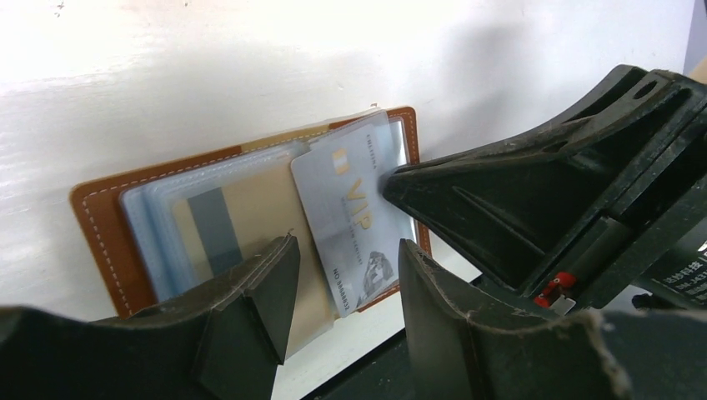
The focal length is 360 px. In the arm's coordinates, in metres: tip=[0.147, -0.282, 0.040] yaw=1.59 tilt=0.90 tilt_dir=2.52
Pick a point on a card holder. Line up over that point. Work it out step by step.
Card holder: pixel (97, 195)
Spot straight below the gripper: (316, 230)
Gap right in the picture ≈ -0.082 m
Gap up in the picture ≈ 0.025 m
Picture right, in the arm's axes = (cos(yaw), sin(yaw)) = (cos(1.59), sin(1.59)) = (-0.019, 1.000)
Picture up, in the arm's axes = (-sin(yaw), cos(yaw)) = (-1.000, -0.019)
Move = gap right × picture right + gap up × picture up = -0.082 × (-0.019, 1.000) + 0.025 × (-1.000, -0.019) = (-0.023, -0.082) m
New position = tip + move = (0.147, -0.282) + (-0.023, -0.082) = (0.124, -0.364) m
Length of the move = √((-0.023)² + (-0.082)²) = 0.085 m
Lined up already (within 0.02 m)? 0.085 ≥ 0.02, so no
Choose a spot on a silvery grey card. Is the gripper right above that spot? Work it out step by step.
Silvery grey card: pixel (339, 171)
Spot straight below the gripper: (316, 230)
Gap right in the picture ≈ 0.014 m
Gap up in the picture ≈ 0.027 m
Picture right, in the arm's axes = (cos(yaw), sin(yaw)) = (cos(1.59), sin(1.59)) = (-0.019, 1.000)
Picture up, in the arm's axes = (-sin(yaw), cos(yaw)) = (-1.000, -0.019)
Move = gap right × picture right + gap up × picture up = 0.014 × (-0.019, 1.000) + 0.027 × (-1.000, -0.019) = (-0.027, 0.013) m
New position = tip + move = (0.147, -0.282) + (-0.027, 0.013) = (0.120, -0.269) m
Length of the move = √((-0.027)² + 0.013²) = 0.030 m
Lined up (within 0.02 m)? 0.030 ≥ 0.02, so no
